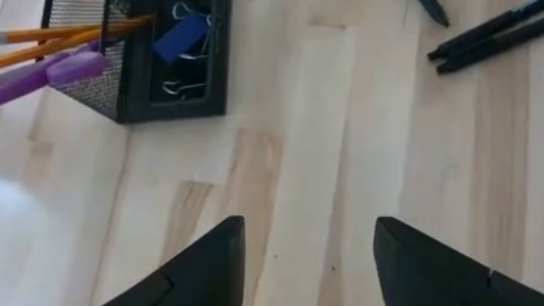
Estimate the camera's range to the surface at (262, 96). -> 0.351 m.
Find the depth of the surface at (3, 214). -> Around 0.384 m.
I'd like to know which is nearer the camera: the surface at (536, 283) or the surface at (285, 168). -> The surface at (536, 283) is nearer.
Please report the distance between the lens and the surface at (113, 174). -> It's roughly 0.371 m from the lens.
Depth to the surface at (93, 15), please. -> About 0.355 m from the camera.
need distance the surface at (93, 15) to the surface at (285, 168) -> Just about 0.205 m.
